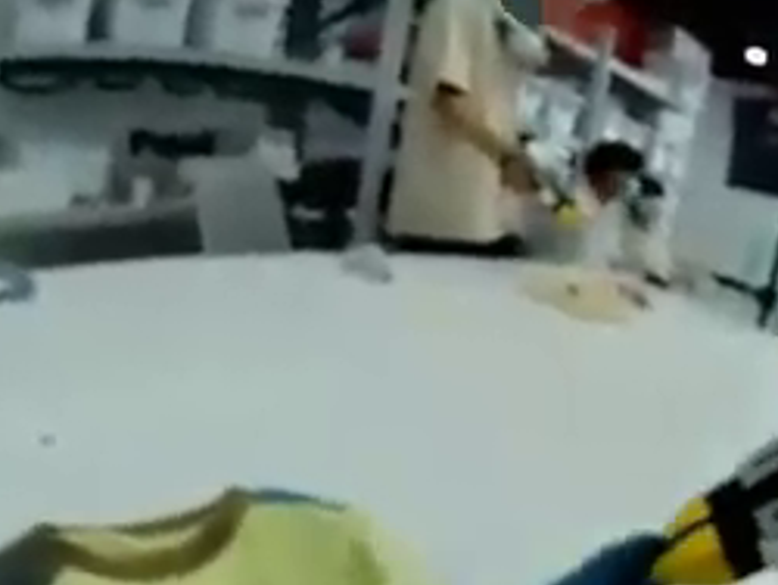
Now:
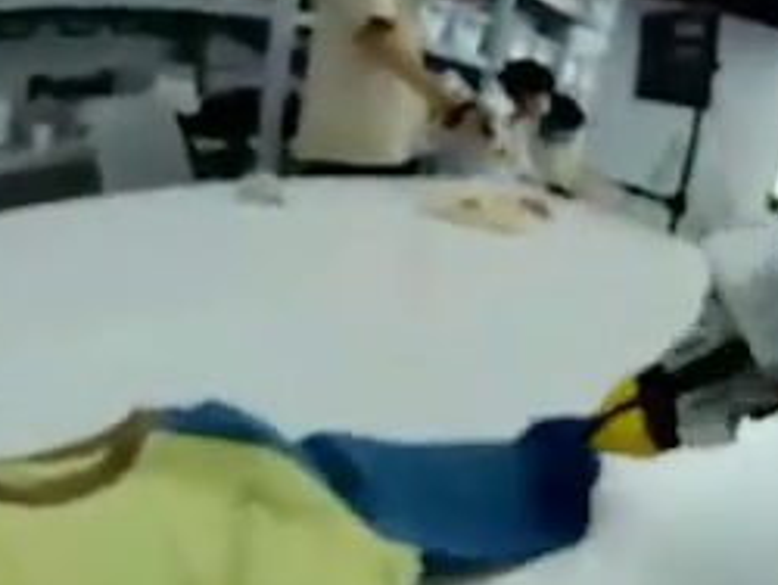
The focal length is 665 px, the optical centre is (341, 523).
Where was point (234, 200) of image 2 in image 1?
[337, 273]
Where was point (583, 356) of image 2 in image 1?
[688, 458]
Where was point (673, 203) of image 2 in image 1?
[763, 296]
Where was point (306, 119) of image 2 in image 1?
[398, 192]
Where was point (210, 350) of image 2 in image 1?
[317, 430]
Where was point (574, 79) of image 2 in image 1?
[664, 164]
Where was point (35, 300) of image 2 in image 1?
[135, 359]
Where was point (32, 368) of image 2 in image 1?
[131, 432]
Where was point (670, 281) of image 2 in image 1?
[758, 382]
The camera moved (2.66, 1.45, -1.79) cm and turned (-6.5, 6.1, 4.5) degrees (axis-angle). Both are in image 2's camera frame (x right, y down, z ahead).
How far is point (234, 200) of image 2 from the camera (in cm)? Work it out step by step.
Match in image 1: (337, 273)
Lens distortion: too large to triangulate
Depth by eye ≈ 103.8 cm
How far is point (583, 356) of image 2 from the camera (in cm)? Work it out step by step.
Match in image 1: (688, 458)
Lens distortion: too large to triangulate
Depth by eye ≈ 66.6 cm
